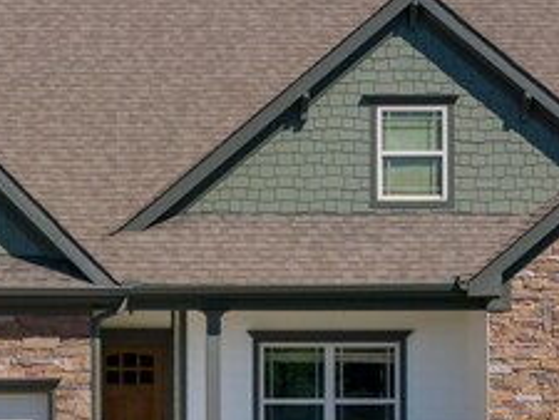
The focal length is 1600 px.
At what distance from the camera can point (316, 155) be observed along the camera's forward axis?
2218cm

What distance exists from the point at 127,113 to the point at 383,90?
3926 millimetres

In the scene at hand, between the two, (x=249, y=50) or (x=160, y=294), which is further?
(x=249, y=50)

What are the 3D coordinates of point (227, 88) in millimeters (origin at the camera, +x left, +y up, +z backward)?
(787, 1831, -24122)

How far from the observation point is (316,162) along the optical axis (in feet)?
72.7

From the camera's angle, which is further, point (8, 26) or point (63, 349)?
point (8, 26)

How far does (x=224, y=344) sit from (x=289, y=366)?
0.97m

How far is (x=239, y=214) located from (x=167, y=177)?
1.36 metres

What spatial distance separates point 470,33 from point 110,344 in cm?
667

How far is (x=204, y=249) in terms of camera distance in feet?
70.2

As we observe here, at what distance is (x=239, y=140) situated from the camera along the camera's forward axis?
71.7ft

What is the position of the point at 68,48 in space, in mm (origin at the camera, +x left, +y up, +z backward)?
(3263, 2504, -24620)

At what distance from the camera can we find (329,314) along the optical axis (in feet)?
71.6

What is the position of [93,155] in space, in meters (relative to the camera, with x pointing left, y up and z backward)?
(2.68, 0.79, -22.93)

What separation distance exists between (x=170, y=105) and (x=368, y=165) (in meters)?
3.38

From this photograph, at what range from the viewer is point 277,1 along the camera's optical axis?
2574 centimetres

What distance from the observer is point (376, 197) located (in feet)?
73.0

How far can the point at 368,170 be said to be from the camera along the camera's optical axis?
73.0 feet

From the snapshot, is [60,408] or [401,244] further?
[401,244]

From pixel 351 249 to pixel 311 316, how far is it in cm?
108

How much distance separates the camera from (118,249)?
2137 cm
